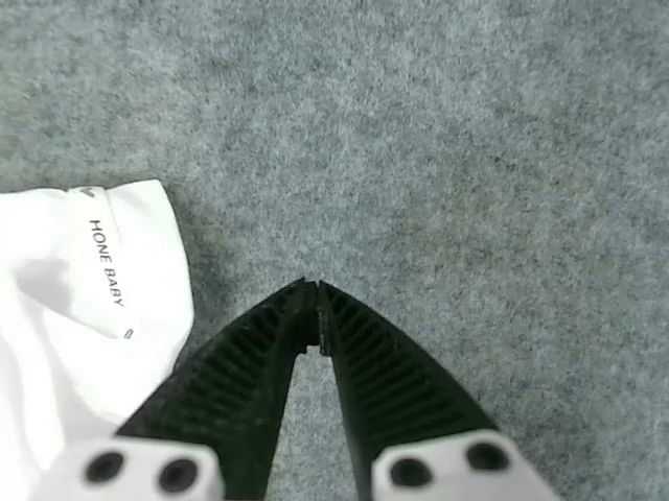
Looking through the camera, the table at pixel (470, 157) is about 176 mm away.
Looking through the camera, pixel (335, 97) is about 168 mm away.
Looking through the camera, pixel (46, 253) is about 148 mm away.
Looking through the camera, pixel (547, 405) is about 182 mm away.
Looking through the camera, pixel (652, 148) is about 181 mm away.
